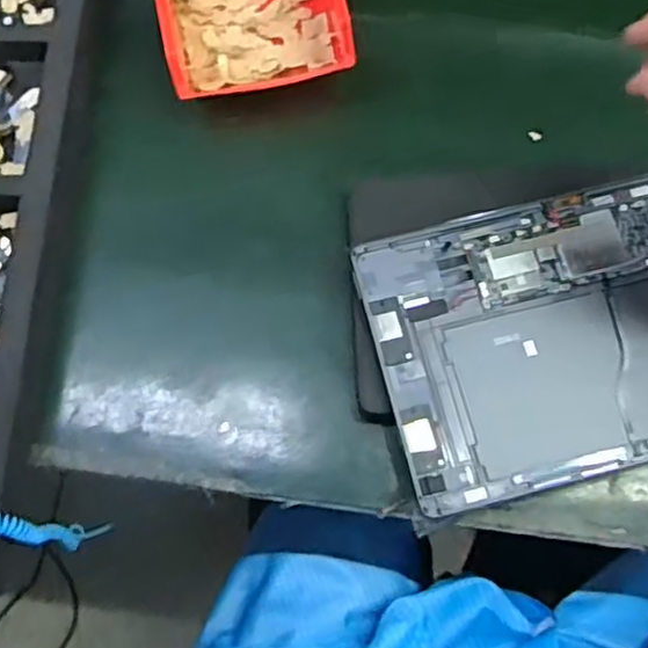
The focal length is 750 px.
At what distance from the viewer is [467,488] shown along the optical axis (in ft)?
1.381

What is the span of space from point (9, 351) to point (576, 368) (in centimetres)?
33.2

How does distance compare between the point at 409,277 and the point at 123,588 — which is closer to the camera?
the point at 409,277

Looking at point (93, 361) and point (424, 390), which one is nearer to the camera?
point (424, 390)

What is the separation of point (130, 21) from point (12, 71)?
9.6 centimetres

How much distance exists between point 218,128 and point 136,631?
789mm

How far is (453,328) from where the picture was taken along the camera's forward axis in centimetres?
45.1

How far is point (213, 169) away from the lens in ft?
1.722

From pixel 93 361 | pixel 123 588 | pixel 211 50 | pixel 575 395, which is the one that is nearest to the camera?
pixel 575 395

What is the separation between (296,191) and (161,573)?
82.6 cm

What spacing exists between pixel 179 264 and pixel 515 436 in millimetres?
245

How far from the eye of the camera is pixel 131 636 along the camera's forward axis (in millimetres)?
1055

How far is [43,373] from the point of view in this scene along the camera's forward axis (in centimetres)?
47.0

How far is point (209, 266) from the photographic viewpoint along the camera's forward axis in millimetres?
507

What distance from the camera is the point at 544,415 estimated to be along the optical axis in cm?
43.4

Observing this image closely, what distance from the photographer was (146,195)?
0.522 metres

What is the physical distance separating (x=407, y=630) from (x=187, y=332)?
0.256 m

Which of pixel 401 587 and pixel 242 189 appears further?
pixel 401 587

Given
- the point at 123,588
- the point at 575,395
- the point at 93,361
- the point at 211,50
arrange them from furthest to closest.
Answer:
1. the point at 123,588
2. the point at 211,50
3. the point at 93,361
4. the point at 575,395

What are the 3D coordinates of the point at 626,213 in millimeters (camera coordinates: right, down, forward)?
(191, -70, 467)

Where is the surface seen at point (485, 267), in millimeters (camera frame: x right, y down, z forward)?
(100, -35, 460)

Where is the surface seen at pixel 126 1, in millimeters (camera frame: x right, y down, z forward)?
(-149, -245, 563)

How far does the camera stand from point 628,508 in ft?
1.422
